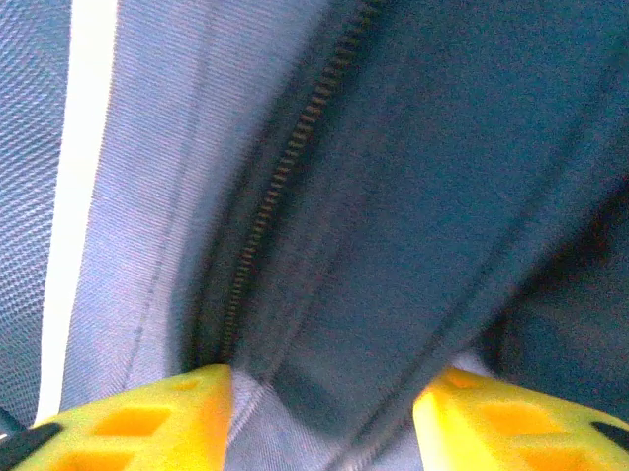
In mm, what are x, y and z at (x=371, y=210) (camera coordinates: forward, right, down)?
(77, 11, -5)

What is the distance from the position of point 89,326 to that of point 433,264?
90 mm

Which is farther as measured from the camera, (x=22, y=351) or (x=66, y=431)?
(x=22, y=351)

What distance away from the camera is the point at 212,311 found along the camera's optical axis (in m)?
0.090

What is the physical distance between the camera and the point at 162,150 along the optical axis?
81 millimetres

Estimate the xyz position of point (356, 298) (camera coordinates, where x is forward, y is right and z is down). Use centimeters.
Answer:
(8.1, 0.9, 1.3)

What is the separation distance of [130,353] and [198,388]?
35 mm

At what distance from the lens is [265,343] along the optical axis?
3.54 inches

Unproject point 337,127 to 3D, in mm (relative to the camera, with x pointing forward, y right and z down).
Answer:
(75, 5, -21)

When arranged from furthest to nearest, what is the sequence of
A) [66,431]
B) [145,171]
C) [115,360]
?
1. [115,360]
2. [145,171]
3. [66,431]

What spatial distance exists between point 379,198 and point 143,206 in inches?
2.01

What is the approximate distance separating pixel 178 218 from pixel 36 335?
6.4cm

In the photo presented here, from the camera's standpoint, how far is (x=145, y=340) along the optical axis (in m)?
0.097

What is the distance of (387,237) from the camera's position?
0.078m

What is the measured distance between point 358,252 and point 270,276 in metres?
0.021

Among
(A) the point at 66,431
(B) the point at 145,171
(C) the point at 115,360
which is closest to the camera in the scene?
(A) the point at 66,431

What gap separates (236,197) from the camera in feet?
0.266

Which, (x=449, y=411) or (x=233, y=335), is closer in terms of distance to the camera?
(x=449, y=411)

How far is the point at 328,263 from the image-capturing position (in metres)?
0.081

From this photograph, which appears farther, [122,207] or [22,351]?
[22,351]

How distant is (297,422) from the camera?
0.095 m

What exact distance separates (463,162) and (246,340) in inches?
2.43

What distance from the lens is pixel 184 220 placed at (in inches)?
3.26
